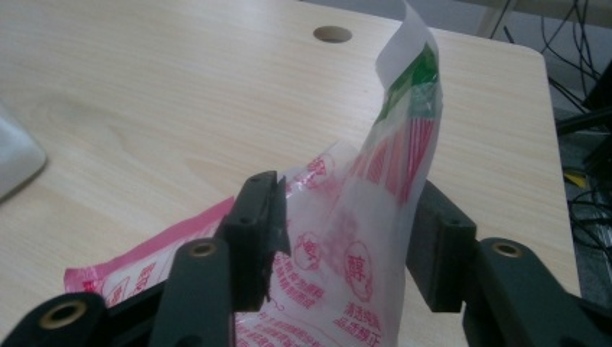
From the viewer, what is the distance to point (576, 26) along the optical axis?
4.143 ft

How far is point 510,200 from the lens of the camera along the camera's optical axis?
0.727ft

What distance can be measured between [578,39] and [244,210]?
68.76 inches

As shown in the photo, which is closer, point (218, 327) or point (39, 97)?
point (218, 327)

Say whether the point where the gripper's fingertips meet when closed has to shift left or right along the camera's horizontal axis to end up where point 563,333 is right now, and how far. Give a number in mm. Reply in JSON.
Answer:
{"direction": "right", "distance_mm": 30}

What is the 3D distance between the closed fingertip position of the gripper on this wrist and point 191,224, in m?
0.125

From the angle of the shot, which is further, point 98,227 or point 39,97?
point 39,97

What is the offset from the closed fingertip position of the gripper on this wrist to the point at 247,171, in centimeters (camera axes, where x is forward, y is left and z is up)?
(12.7, 5.3, 0.8)

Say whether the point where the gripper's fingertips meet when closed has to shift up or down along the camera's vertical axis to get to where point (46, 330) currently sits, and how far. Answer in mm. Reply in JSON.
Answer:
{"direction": "down", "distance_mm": 18}

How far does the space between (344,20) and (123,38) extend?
282 mm

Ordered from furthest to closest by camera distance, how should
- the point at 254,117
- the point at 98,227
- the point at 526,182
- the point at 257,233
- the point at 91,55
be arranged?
the point at 91,55 → the point at 254,117 → the point at 526,182 → the point at 98,227 → the point at 257,233

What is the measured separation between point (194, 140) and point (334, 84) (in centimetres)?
14.9

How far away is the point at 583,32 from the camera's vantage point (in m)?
1.203

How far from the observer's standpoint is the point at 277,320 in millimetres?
169

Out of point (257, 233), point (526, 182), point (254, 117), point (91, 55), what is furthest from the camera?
point (91, 55)

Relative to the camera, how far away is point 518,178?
0.236 meters

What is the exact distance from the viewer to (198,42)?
0.377m

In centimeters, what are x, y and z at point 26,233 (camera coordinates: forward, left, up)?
(20.1, 18.0, -3.9)

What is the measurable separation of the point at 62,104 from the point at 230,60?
0.167 meters

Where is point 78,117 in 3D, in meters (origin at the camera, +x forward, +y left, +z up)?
(0.279, 0.203, 0.050)

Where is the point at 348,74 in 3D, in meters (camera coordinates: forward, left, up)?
(0.332, -0.046, 0.105)

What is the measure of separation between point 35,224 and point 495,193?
31.8 centimetres

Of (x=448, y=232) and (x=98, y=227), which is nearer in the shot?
(x=448, y=232)

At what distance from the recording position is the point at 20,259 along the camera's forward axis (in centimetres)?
18.9

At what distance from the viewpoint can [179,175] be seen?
23.5 cm

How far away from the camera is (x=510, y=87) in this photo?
1.046 ft
